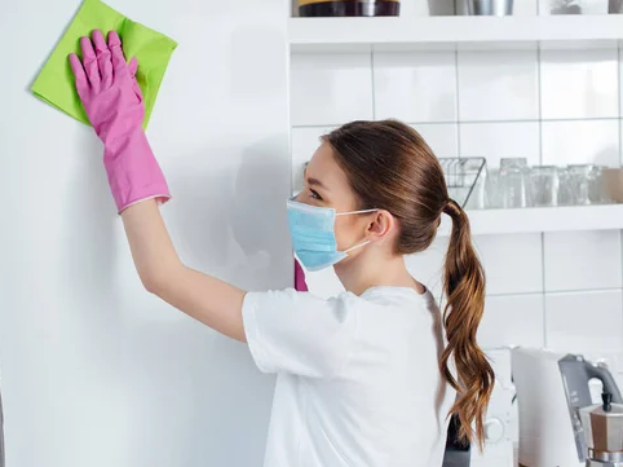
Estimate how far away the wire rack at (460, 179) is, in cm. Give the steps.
Edges: (463, 157), (463, 209)
True size ≈ 10.8 cm
Size in pixels = 209 − 157 = 52 px
Focal length ≈ 950 px
Distance from the camera = focal length × true size / size in pixels = 950 × 10.8 / 52 = 197.3 cm
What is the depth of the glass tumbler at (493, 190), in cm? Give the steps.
Edges: (491, 168), (492, 208)
True size ≈ 8.5 cm
Size in pixels = √((492 − 491)² + (208 − 168)²) = 40 px
Distance from the camera = focal length × true size / size in pixels = 950 × 8.5 / 40 = 201.9 cm
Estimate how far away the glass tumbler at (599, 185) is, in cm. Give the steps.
Edges: (596, 165), (600, 203)
True size ≈ 8.6 cm
Size in pixels = √((600 − 596)² + (203 − 165)²) = 38 px
Distance from the camera = focal length × true size / size in pixels = 950 × 8.6 / 38 = 215.0 cm
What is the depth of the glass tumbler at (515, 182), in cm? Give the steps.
Edges: (513, 157), (513, 208)
True size ≈ 10.9 cm
Size in pixels = 208 − 157 = 51 px
Distance from the camera = focal length × true size / size in pixels = 950 × 10.9 / 51 = 203.0 cm
